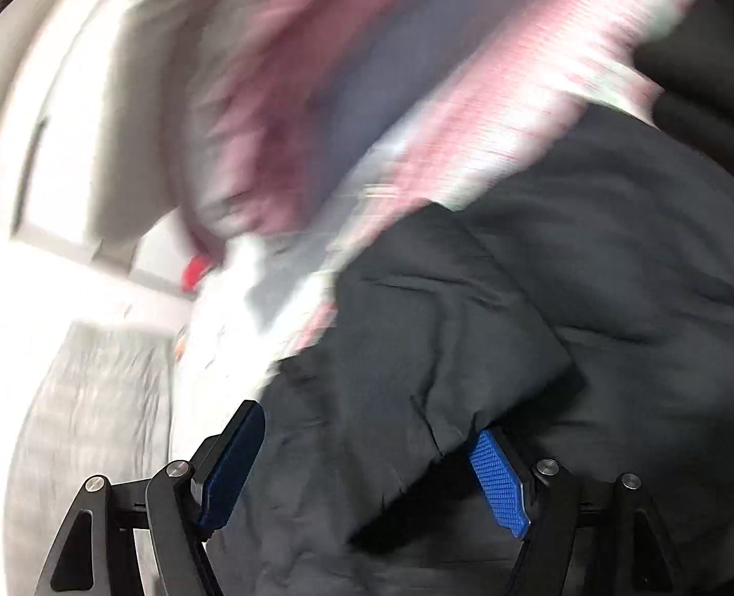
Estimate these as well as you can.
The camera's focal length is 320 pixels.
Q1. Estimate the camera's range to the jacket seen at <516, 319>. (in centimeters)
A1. 11.3

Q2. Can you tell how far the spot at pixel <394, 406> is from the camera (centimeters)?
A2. 13.8

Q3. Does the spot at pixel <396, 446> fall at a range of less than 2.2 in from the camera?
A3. No.

